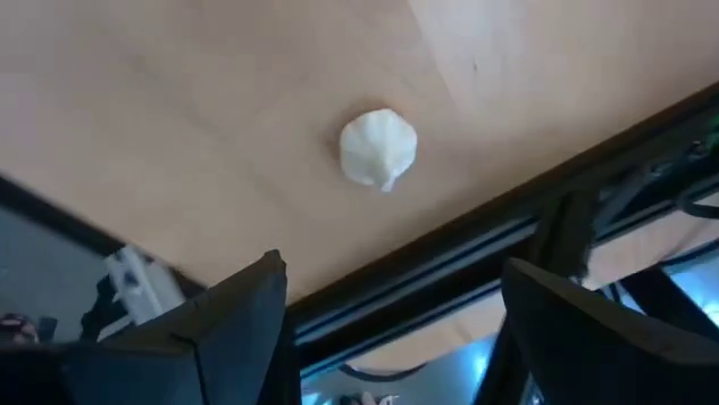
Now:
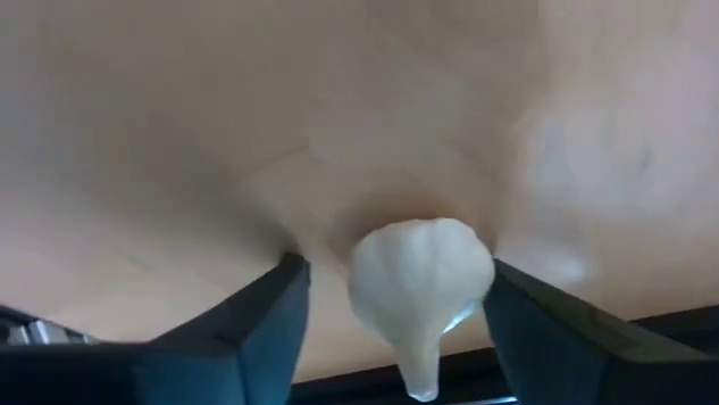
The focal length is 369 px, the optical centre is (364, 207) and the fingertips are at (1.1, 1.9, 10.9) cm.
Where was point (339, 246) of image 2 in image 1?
[332, 142]
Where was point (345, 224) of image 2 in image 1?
[333, 126]
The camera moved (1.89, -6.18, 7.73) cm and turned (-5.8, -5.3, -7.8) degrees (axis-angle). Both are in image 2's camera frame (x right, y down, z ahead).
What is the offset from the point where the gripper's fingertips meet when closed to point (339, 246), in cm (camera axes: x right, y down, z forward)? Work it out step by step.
In image 1: (332, 142)
Lens distortion: small
With the camera's turn undone = (332, 142) rotated by (5.8, 5.3, 7.8) degrees = (378, 101)
Shift in y = 101 − 246 = -145 px
Pixels from centre = 101 − 207 = -106 px
Depth = (focal length × move down − pixels from centre × move ahead) ÷ shift = (369 × (-6.18) − (-106) × 7.73) ÷ (-145) = (-2280.42 − (-819.38)) ÷ (-145) = -1461.04 ÷ (-145) = 10.1 cm
Right of the camera = (x − centre x) × depth ÷ focal length = (339 − 364) × 10.1 ÷ 369 = -0.7 cm
Down from the camera = (y − centre y) × depth ÷ focal length = (246 − 207) × 10.1 ÷ 369 = 1.1 cm
Offset = (right, down, depth) − fingertips = (-0.7, 1.1, 10.1) − (1.1, 1.9, 10.9) = (-1.8, -0.8, -0.8) cm
Between the fingers? maybe
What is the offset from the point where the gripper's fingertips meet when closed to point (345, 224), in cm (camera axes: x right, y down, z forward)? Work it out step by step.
In image 1: (333, 126)
Lens distortion: small
With the camera's turn undone = (333, 126) rotated by (5.8, 5.3, 7.8) degrees = (381, 85)
Shift in y = 85 − 224 = -139 px
Pixels from centre = 85 − 207 = -122 px
Depth = (focal length × move down − pixels from centre × move ahead) ÷ shift = (369 × (-6.18) − (-122) × 7.73) ÷ (-139) = (-2280.42 − (-943.06)) ÷ (-139) = -1337.36 ÷ (-139) = 9.6 cm
Right of the camera = (x − centre x) × depth ÷ focal length = (345 − 364) × 9.6 ÷ 369 = -0.5 cm
Down from the camera = (y − centre y) × depth ÷ focal length = (224 − 207) × 9.6 ÷ 369 = 0.4 cm
Offset = (right, down, depth) − fingertips = (-0.5, 0.4, 9.6) − (1.1, 1.9, 10.9) = (-1.6, -1.5, -1.3) cm
Between the fingers? maybe
